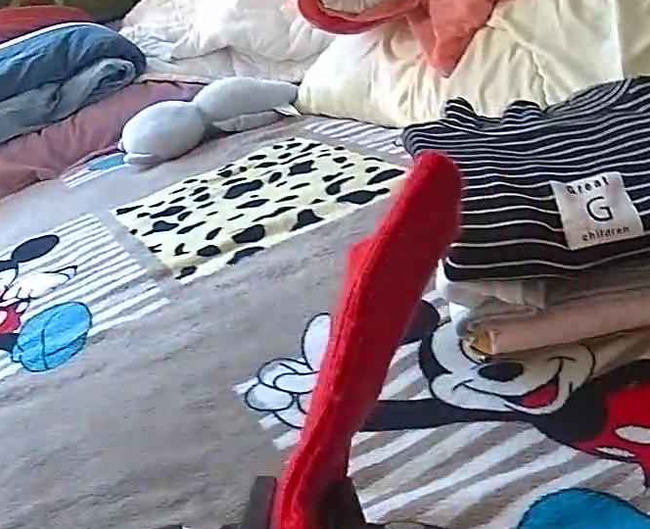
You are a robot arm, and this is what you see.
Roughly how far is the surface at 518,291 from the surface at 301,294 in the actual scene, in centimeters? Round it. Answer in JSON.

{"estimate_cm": 20}

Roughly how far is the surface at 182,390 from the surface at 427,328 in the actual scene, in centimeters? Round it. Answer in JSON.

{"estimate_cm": 17}

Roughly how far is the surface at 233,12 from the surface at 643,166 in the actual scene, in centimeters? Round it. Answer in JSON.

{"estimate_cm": 91}

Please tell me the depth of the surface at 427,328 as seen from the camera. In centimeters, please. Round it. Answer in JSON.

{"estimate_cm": 49}

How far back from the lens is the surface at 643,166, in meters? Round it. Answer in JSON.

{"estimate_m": 0.43}

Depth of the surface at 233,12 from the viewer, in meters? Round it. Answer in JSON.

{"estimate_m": 1.18}

